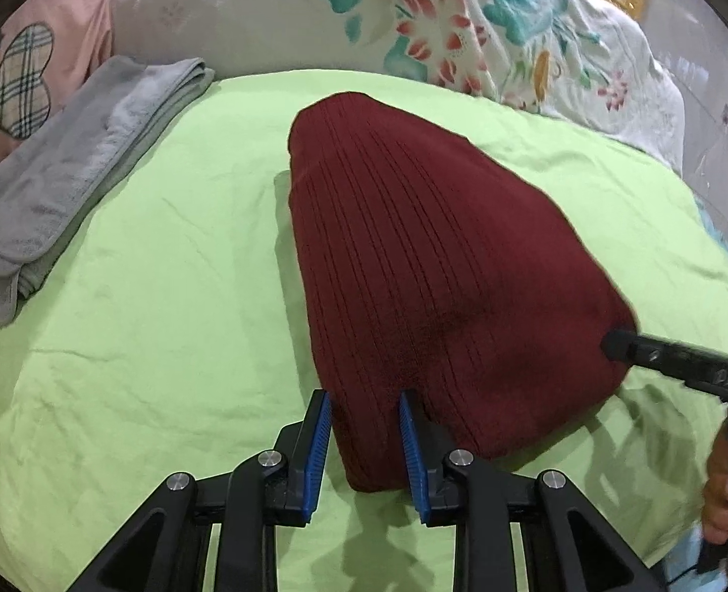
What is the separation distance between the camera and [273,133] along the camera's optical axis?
1.066 ft

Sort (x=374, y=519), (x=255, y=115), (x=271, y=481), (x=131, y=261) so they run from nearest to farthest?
(x=271, y=481) < (x=374, y=519) < (x=131, y=261) < (x=255, y=115)

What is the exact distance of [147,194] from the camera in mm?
251

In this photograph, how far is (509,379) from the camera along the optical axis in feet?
0.380

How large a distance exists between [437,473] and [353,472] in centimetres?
5.7

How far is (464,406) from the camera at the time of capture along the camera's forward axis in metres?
0.108

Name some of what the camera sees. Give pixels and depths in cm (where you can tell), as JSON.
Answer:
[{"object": "green bed sheet", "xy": [144, 334], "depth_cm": 16.1}, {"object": "pink heart-print pillow", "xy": [22, 81]}, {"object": "maroon ribbed knit sweater", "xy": [421, 283], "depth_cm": 12.9}, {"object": "folded towel", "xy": [68, 182]}]

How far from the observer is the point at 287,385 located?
0.510ft

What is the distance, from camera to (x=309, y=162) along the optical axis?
19.8cm

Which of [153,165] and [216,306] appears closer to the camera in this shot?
[216,306]

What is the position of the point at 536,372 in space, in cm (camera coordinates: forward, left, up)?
(11.9, -7.6, -3.2)

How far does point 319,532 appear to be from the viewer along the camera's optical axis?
0.111m

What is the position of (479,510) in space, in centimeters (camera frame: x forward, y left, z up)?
(5.3, -2.6, -4.6)

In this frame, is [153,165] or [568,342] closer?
[568,342]

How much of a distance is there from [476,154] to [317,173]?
0.493ft

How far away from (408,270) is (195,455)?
136 millimetres

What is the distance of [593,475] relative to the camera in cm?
13.2

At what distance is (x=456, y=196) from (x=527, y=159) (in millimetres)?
336
